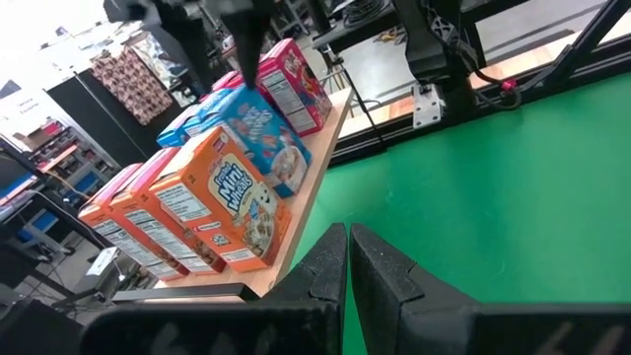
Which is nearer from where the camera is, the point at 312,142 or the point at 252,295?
the point at 252,295

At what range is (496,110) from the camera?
0.528m

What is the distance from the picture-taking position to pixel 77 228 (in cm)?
276.2

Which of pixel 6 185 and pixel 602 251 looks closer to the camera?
pixel 602 251

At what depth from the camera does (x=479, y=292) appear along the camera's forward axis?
1.089 feet

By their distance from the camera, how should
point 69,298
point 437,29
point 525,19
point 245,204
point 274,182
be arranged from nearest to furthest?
point 245,204, point 274,182, point 437,29, point 525,19, point 69,298

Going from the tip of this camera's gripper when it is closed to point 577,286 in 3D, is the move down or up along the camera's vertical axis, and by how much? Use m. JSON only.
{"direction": "down", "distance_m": 0.078}

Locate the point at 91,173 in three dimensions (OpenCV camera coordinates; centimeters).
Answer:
(-318.8, -10.6, 443.7)

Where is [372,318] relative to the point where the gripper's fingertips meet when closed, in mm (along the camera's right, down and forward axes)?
(3, 14, -33)

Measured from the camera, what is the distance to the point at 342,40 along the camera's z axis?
3.198ft

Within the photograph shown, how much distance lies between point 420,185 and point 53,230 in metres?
4.622

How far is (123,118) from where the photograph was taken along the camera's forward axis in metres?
4.857

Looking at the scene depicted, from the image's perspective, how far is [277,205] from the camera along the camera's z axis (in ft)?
1.079

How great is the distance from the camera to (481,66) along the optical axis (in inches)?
26.85

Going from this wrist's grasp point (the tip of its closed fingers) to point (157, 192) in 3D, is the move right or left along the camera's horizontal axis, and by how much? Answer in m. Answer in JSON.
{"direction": "left", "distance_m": 0.139}

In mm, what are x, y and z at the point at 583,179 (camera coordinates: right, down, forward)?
(305, -1, 363)

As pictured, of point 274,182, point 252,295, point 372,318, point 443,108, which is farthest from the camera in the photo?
point 443,108

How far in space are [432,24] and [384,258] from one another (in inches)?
18.93

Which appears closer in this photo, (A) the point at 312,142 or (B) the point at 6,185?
(A) the point at 312,142

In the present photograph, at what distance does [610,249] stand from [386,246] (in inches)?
13.27

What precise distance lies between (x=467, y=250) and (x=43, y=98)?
5.606 m

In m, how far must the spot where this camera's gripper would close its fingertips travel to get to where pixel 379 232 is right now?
0.376

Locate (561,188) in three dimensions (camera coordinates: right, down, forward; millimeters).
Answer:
(284, 10, 369)

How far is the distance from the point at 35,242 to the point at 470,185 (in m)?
4.563

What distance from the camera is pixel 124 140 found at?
4.826 meters

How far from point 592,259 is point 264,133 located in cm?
34.7

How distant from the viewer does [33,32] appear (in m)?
4.328
